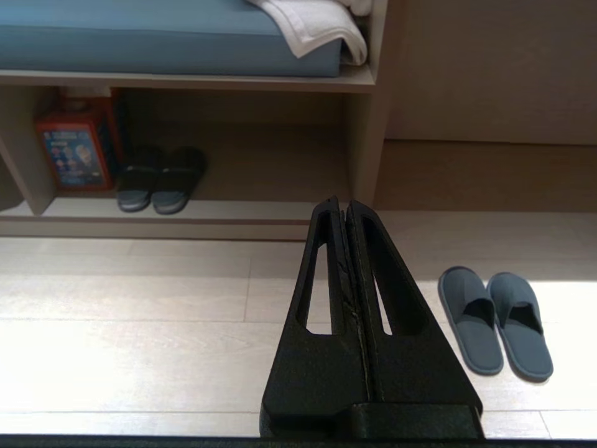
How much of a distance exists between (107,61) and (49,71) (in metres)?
0.118

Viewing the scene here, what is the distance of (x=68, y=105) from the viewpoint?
102.3 centimetres

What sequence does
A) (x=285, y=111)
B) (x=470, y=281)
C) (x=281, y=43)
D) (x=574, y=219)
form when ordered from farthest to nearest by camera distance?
1. (x=285, y=111)
2. (x=574, y=219)
3. (x=470, y=281)
4. (x=281, y=43)

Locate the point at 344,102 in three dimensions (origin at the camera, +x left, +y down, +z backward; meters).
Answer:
(-0.144, -0.378, -1.251)

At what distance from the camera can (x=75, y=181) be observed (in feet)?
3.475

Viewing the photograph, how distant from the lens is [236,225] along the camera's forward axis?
1020mm

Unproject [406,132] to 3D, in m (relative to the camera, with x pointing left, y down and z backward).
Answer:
(-0.383, -0.323, -1.409)

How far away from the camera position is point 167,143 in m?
1.255

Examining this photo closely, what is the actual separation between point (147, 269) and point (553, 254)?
3.404 ft

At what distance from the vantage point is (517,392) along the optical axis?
75.7 cm

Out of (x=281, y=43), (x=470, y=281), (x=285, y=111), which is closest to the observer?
(x=281, y=43)

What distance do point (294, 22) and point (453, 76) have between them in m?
0.745

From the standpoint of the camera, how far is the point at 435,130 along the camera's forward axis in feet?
4.591

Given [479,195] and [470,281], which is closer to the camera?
[470,281]

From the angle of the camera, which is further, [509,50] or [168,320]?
[509,50]

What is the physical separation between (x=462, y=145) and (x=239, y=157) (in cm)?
78.8

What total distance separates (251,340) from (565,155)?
126.2 cm

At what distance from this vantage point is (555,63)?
1236 millimetres

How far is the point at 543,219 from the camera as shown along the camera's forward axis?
3.692 ft

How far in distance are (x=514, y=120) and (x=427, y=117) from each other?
12.09 inches

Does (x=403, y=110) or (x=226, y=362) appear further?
(x=403, y=110)

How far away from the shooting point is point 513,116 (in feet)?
4.461

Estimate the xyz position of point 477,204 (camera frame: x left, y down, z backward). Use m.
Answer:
(-0.533, -0.059, -1.174)
